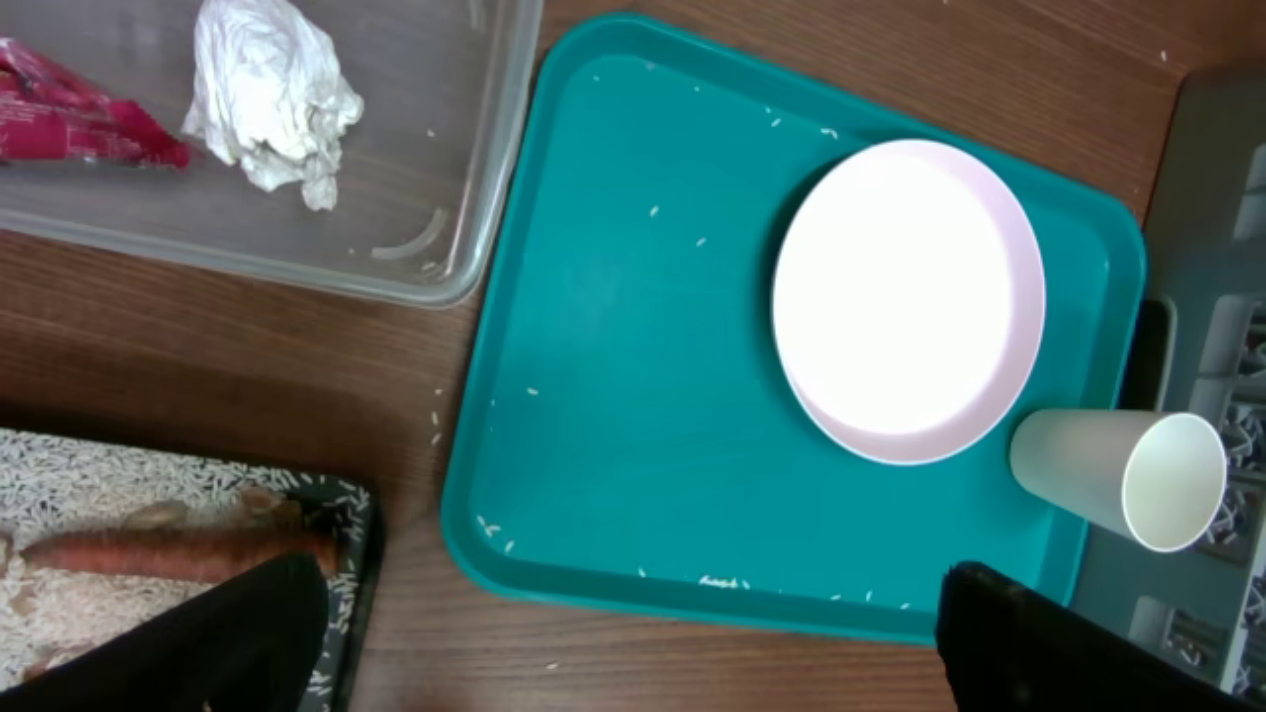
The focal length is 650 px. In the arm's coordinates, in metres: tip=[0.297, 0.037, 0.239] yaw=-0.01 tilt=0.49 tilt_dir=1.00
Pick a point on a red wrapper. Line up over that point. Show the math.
Red wrapper: pixel (64, 121)
Spot straight below the gripper: (503, 399)
Offset right in the image ≈ -0.172 m
Offset up in the image ≈ 0.115 m
Image right, in the arm's axes = (cos(yaw), sin(yaw)) = (cos(-0.01), sin(-0.01)) = (1.000, -0.010)
Image up, in the arm's axes = (-sin(yaw), cos(yaw)) = (0.010, 1.000)
Move = offset right × image right + offset up × image up = -0.172 × (1.000, -0.010) + 0.115 × (0.010, 1.000) = (-0.171, 0.117) m
Target = tip + move = (0.297, 0.037) + (-0.171, 0.117) = (0.126, 0.154) m
Distance to move = √((-0.171)² + 0.117²) = 0.207 m
Already lined up (within 0.02 m)? 0.207 ≥ 0.02, so no
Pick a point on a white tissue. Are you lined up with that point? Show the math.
White tissue: pixel (273, 109)
Spot straight below the gripper: (503, 399)
Offset right in the image ≈ -0.095 m
Offset up in the image ≈ 0.124 m
Image right, in the arm's axes = (cos(yaw), sin(yaw)) = (cos(-0.01), sin(-0.01)) = (1.000, -0.010)
Image up, in the arm's axes = (-sin(yaw), cos(yaw)) = (0.010, 1.000)
Move = offset right × image right + offset up × image up = -0.095 × (1.000, -0.010) + 0.124 × (0.010, 1.000) = (-0.094, 0.125) m
Target = tip + move = (0.297, 0.037) + (-0.094, 0.125) = (0.203, 0.162) m
Distance to move = √((-0.094)² + 0.125²) = 0.156 m
Lined up (within 0.02 m)? 0.156 ≥ 0.02, so no
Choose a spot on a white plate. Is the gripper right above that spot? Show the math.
White plate: pixel (906, 277)
Spot straight below the gripper: (503, 399)
Offset right in the image ≈ 0.235 m
Offset up in the image ≈ 0.069 m
Image right, in the arm's axes = (cos(yaw), sin(yaw)) = (cos(-0.01), sin(-0.01)) = (1.000, -0.010)
Image up, in the arm's axes = (-sin(yaw), cos(yaw)) = (0.010, 1.000)
Move = offset right × image right + offset up × image up = 0.235 × (1.000, -0.010) + 0.069 × (0.010, 1.000) = (0.236, 0.067) m
Target = tip + move = (0.297, 0.037) + (0.236, 0.067) = (0.533, 0.104) m
Distance to move = √(0.236² + 0.067²) = 0.245 m
Lined up (within 0.02 m)? 0.245 ≥ 0.02, so no
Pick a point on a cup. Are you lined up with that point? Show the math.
Cup: pixel (1128, 465)
Spot straight below the gripper: (503, 399)
Offset right in the image ≈ 0.315 m
Offset up in the image ≈ -0.031 m
Image right, in the arm's axes = (cos(yaw), sin(yaw)) = (cos(-0.01), sin(-0.01)) = (1.000, -0.010)
Image up, in the arm's axes = (-sin(yaw), cos(yaw)) = (0.010, 1.000)
Move = offset right × image right + offset up × image up = 0.315 × (1.000, -0.010) + (-0.031) × (0.010, 1.000) = (0.315, -0.034) m
Target = tip + move = (0.297, 0.037) + (0.315, -0.034) = (0.612, 0.003) m
Distance to move = √(0.315² + (-0.034)²) = 0.317 m
Lined up (within 0.02 m)? 0.317 ≥ 0.02, so no
